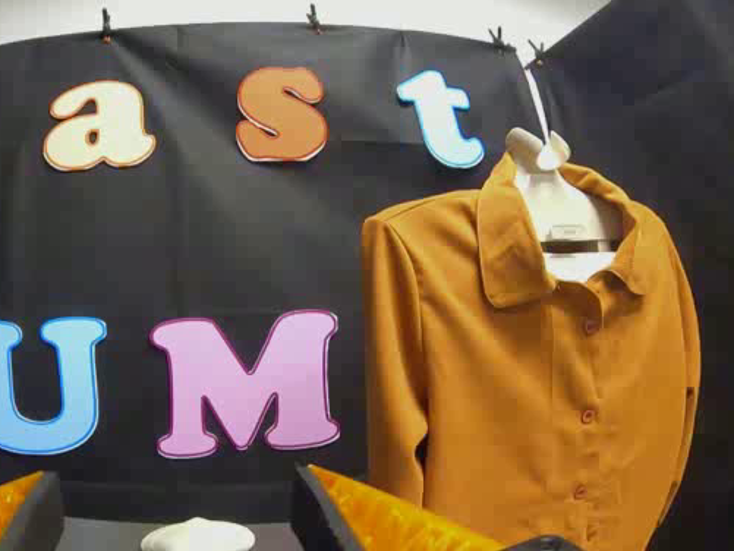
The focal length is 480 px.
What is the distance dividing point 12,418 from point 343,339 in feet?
2.276

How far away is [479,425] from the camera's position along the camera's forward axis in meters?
0.415

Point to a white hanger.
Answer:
(555, 191)

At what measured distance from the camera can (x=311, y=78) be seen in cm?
103.1

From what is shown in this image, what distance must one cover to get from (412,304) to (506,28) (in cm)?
137.7

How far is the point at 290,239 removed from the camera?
3.133 ft

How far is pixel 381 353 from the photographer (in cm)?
42.6

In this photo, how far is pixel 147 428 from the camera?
31.49 inches

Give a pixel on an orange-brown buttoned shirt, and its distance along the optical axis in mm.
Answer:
[534, 375], 440 mm

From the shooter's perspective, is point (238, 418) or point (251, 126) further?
point (251, 126)

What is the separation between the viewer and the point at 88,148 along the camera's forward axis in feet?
2.715

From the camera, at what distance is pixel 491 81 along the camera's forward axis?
4.041 ft

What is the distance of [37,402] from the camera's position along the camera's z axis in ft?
2.403

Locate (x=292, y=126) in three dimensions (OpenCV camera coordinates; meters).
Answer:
(-0.144, -0.369, 0.995)

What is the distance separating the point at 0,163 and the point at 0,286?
309 mm

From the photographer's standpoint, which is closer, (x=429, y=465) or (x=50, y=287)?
(x=429, y=465)

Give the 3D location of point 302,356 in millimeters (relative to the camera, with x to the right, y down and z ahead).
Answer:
(-121, 180, 919)

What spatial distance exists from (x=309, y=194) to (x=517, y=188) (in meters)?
0.596

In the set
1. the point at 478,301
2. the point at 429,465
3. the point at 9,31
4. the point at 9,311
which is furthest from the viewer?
the point at 9,31
